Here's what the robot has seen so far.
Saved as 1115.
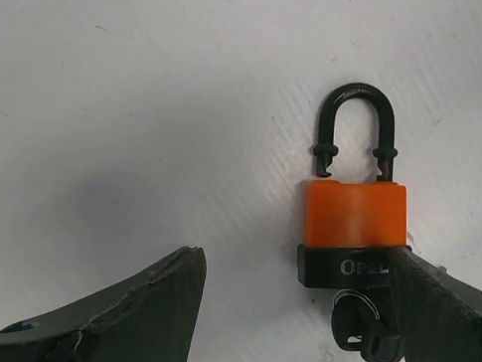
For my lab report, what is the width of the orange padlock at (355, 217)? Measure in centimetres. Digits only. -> 4.0
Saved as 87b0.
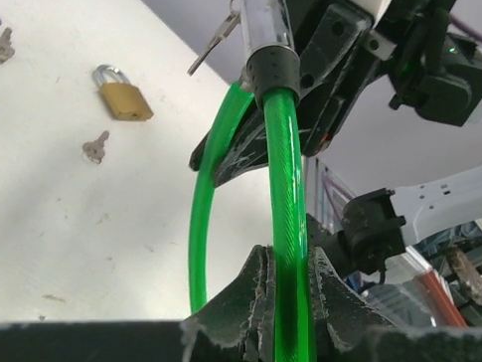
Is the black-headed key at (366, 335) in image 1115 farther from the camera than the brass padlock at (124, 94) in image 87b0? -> no
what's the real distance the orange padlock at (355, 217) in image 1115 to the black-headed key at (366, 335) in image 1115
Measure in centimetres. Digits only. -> 4.8
